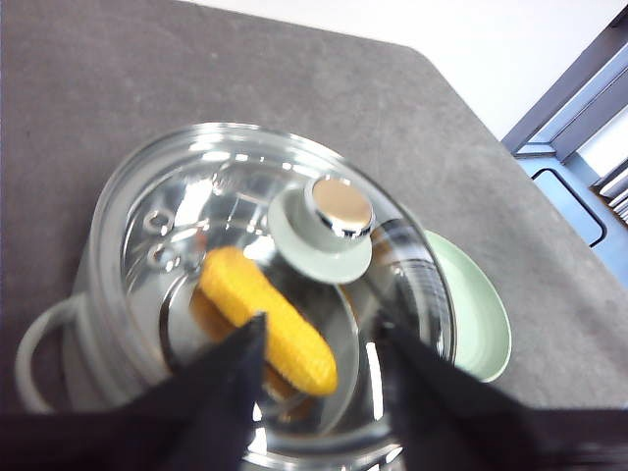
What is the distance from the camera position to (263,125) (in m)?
0.601

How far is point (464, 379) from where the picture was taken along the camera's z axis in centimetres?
8.9

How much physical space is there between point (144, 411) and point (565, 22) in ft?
5.125

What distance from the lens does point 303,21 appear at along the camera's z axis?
2.798 feet

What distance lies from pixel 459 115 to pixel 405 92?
0.450ft

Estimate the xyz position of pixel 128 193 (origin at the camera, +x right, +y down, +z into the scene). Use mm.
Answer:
(-115, -25, 266)

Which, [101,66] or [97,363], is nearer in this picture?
[97,363]

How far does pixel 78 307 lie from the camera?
0.225 meters

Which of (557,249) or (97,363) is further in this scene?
(557,249)

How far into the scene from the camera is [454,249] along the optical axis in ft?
1.929

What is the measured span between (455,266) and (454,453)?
53.6 centimetres

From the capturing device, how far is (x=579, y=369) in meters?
0.591

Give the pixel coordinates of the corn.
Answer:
(272,318)

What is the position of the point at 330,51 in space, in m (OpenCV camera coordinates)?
(0.016, -0.347, 0.839)

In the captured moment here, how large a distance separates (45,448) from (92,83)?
21.18 inches

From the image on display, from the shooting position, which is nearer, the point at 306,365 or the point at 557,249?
the point at 306,365

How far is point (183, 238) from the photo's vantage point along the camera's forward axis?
0.325 meters

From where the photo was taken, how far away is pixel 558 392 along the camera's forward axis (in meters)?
0.544
